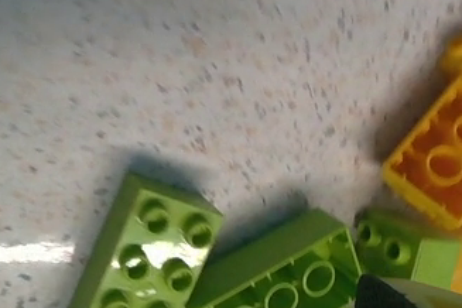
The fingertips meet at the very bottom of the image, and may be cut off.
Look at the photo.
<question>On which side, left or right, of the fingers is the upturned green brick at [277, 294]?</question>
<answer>Right</answer>
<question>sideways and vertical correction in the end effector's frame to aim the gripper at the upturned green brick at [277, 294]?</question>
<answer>4 cm right, 8 cm down</answer>
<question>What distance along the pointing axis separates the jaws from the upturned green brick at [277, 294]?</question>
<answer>8 cm</answer>
